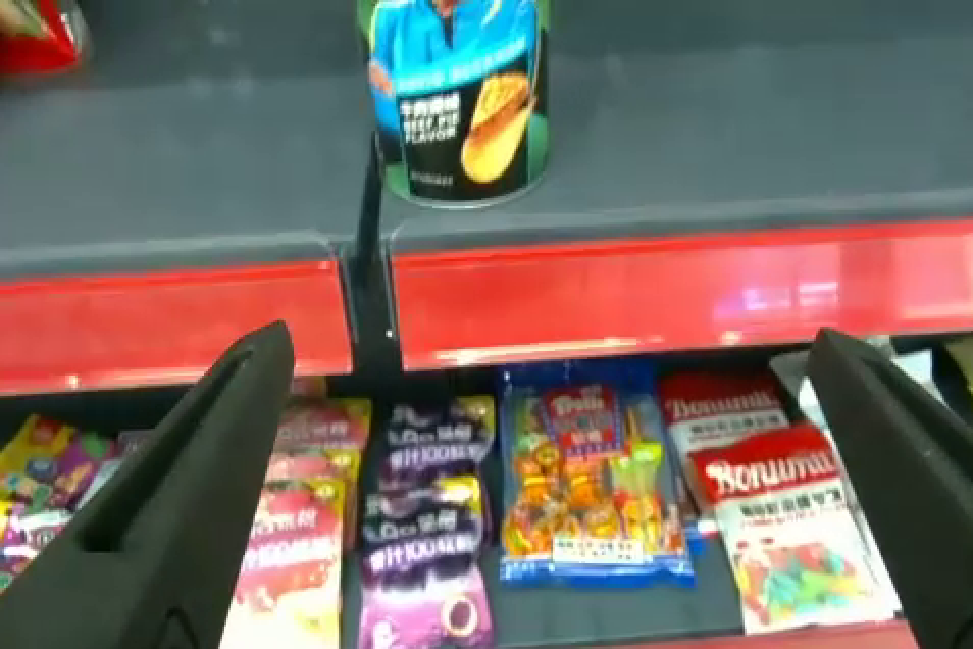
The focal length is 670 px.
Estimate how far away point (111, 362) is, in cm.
23.8
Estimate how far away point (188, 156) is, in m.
0.271
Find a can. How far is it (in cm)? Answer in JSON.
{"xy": [453, 50], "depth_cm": 20.0}
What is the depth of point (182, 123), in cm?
29.1
